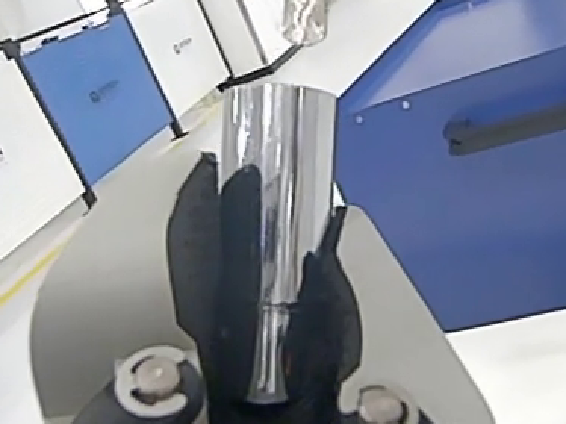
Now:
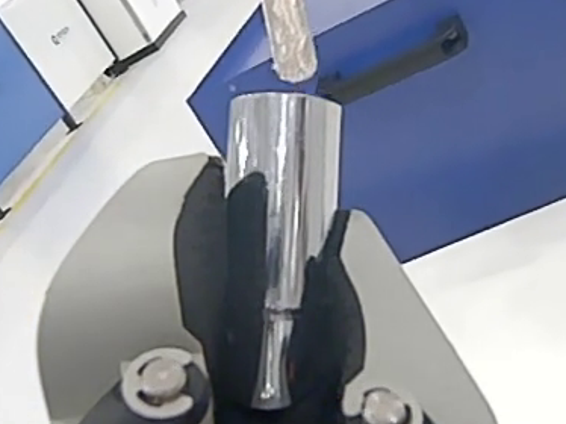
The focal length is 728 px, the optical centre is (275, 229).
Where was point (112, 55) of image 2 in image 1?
[228, 71]
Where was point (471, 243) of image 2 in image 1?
out of view
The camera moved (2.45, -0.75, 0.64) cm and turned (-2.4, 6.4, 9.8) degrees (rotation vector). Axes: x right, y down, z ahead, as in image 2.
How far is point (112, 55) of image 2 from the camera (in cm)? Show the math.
Match in image 1: (228, 71)
Lens distortion: small
Corrected for the turn = (228, 71) rotated by (2.4, -6.4, -9.8) degrees = (115, 54)
Disparity in x = 115 - 112 = 3 px, too small to triangulate
Depth by eye ≈ 666.7 cm
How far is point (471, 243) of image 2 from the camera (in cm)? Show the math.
Match in image 1: out of view, so can't triangulate
Depth by eye ≈ 65.9 cm
